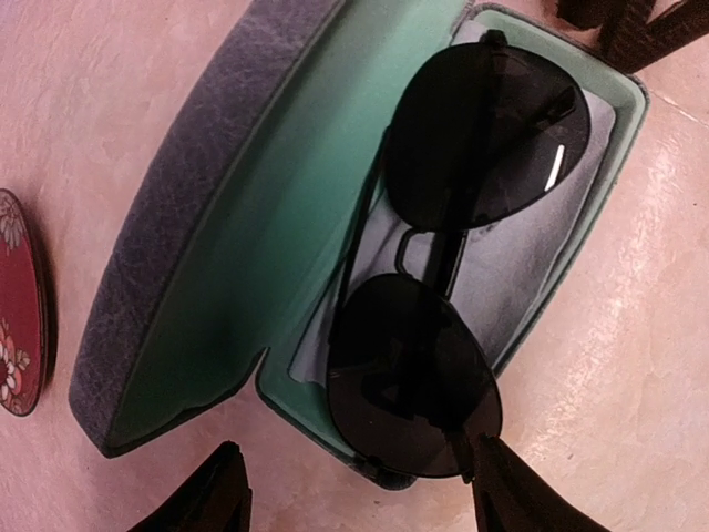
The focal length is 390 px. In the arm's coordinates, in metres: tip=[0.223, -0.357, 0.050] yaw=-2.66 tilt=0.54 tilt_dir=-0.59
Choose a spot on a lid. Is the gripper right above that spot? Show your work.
Lid: pixel (23, 298)
Spot straight below the gripper: (378, 430)
Offset right in the image: about -0.240 m
Offset up in the image: about 0.037 m
Image right, in the arm's axes = (cos(yaw), sin(yaw)) = (cos(-2.66), sin(-2.66)) = (-0.886, -0.463)
Image up, in the arm's axes = (-sin(yaw), cos(yaw)) = (0.463, -0.886)
Move = offset right * image right + offset up * image up = -0.240 * (-0.886, -0.463) + 0.037 * (0.463, -0.886) = (0.230, 0.078) m
Target = tip + move = (0.223, -0.357) + (0.230, 0.078) = (0.453, -0.279) m
Length of the move = sqrt(0.230^2 + 0.078^2) = 0.243 m
Lined up (within 0.02 m)? 0.243 >= 0.02, so no
